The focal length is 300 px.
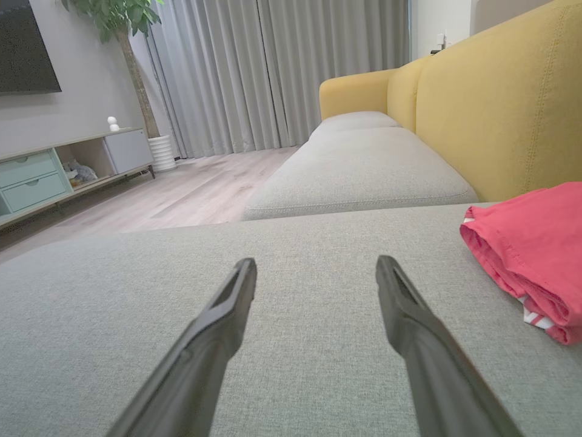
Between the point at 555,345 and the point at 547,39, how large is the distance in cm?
54.5

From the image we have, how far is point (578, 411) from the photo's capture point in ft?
0.48

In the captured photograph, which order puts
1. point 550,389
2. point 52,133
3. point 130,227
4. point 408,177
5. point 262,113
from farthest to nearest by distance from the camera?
point 262,113, point 52,133, point 130,227, point 408,177, point 550,389

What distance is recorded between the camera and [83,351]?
0.26 metres

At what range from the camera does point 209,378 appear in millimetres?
67

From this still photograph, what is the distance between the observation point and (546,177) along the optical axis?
1.697ft

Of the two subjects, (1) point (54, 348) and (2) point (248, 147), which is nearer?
(1) point (54, 348)

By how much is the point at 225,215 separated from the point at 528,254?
1.60 m

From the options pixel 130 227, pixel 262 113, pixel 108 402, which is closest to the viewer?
pixel 108 402

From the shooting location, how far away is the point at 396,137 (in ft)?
3.71

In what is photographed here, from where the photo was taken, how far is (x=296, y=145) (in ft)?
12.14

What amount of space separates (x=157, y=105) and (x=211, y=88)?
668 millimetres

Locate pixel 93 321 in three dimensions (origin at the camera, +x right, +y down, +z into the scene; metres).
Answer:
(-0.195, 0.102, 0.298)

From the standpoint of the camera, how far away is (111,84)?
3071mm

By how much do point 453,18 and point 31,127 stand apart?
2.94m

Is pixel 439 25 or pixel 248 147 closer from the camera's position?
pixel 439 25

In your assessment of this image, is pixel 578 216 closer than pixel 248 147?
Yes

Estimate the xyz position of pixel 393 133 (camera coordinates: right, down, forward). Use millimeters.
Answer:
(439, -363, 1275)

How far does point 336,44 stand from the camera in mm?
3300

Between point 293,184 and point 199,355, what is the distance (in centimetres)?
69.2

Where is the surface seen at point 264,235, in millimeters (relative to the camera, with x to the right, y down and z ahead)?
(-36, 25, 421)

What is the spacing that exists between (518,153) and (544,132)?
0.182 ft

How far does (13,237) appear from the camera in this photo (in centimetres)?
198.5
